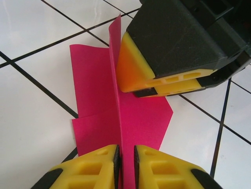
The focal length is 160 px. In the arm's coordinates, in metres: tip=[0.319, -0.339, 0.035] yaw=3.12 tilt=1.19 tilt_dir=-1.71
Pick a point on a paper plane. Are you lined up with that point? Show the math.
Paper plane: at (142, 115)
Going straight down, the gripper lands at: (116, 165)
Gap right in the image ≈ 0.022 m
Gap up in the image ≈ 0.045 m
Image right, in the arm's axes = (cos(yaw), sin(yaw)) = (cos(3.12), sin(3.12)) = (-1.000, 0.022)
Image up, in the arm's axes = (-sin(yaw), cos(yaw)) = (-0.022, -1.000)
Move = gap right · image right + gap up · image up = 0.022 · (-1.000, 0.022) + 0.045 · (-0.022, -1.000) = (-0.023, -0.045) m
Goal = tip + move = (0.319, -0.339) + (-0.023, -0.045) = (0.296, -0.384) m
Distance to move = √((-0.023)² + (-0.045)²) = 0.051 m
Lined up (within 0.02 m)? 0.051 ≥ 0.02, so no
